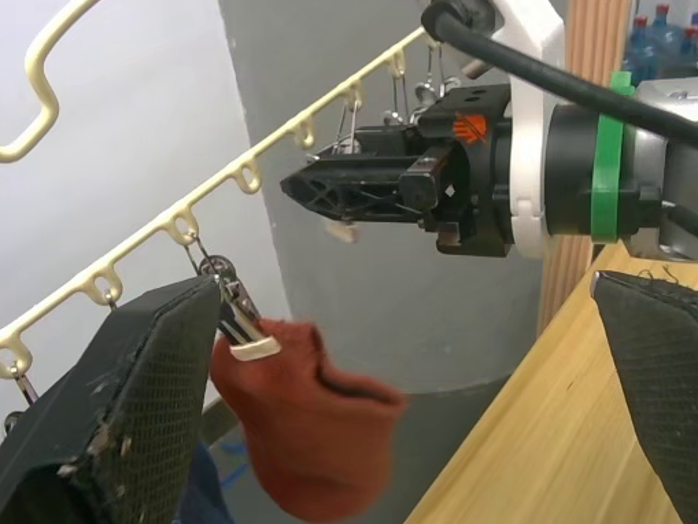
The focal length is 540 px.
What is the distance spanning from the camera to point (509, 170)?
193 mm

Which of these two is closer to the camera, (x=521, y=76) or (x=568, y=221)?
(x=521, y=76)

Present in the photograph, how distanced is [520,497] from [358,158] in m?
0.244

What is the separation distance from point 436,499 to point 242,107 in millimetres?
836

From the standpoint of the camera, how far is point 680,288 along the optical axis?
8.4cm

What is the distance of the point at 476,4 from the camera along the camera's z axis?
16.4 centimetres

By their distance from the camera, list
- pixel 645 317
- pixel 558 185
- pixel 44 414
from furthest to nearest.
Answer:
pixel 558 185 → pixel 645 317 → pixel 44 414

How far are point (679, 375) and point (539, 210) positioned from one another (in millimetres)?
118

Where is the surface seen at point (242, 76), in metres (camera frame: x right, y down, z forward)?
(-0.193, -0.336, 0.962)

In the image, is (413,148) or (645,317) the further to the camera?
(413,148)

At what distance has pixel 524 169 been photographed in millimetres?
185

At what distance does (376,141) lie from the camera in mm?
219

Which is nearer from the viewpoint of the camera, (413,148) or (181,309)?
(181,309)

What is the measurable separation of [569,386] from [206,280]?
368mm

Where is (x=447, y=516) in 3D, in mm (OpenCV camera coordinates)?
(59, 152, 323)

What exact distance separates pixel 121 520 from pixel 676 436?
0.250 ft

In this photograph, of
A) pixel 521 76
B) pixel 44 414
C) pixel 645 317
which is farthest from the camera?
pixel 521 76

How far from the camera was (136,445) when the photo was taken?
6.7 centimetres

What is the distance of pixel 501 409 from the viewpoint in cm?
38.5

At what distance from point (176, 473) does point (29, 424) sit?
0.023m

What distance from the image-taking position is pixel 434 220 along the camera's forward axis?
20.3 cm

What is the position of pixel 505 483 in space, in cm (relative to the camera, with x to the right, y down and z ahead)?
(9.9, 14.0, 34.0)

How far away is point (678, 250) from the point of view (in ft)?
0.595
